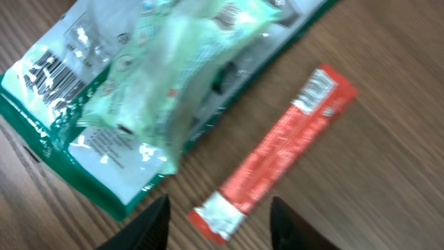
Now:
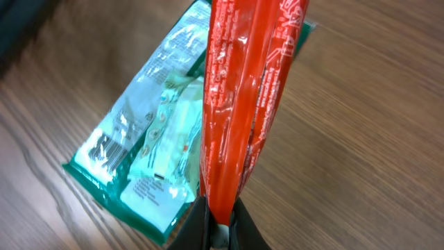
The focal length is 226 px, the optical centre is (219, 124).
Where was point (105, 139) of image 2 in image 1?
[51, 61]
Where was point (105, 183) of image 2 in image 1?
[47, 125]
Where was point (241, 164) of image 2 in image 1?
moved
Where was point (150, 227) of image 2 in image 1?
[107, 194]
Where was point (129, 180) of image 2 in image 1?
[82, 127]
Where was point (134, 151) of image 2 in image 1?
[95, 86]
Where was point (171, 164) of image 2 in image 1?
[146, 114]
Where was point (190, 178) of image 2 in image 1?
[173, 140]
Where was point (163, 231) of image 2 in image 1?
[126, 203]
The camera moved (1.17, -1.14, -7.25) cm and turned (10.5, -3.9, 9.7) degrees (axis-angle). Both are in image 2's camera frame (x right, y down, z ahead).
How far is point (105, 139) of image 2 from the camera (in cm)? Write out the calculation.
Match in image 1: (51, 61)
Lens distortion: small
With the camera's turn undone = (51, 61) rotated by (-10.5, 3.9, -9.7) degrees = (73, 131)
Disparity in x = 73 - 105 = -32 px
Pixels from centre = 73 - 219 = -146 px
Depth = (focal length · move right - pixels from centre · move ahead) / disparity = (226 · 1.17 - (-146) · (-7.25)) / (-32) = (264.42 - 1058.5) / (-32) = -794.08 / (-32) = 24.8 cm
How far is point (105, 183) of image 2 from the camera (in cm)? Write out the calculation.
Match in image 1: (47, 125)
Lens distortion: small
With the camera's turn undone = (47, 125) rotated by (-10.5, 3.9, -9.7) degrees = (72, 193)
Disparity in x = 72 - 105 = -33 px
Pixels from centre = 72 - 219 = -147 px
Depth = (focal length · move right - pixels from centre · move ahead) / disparity = (226 · 1.17 - (-147) · (-7.25)) / (-33) = (264.42 - 1065.75) / (-33) = -801.33 / (-33) = 24.3 cm
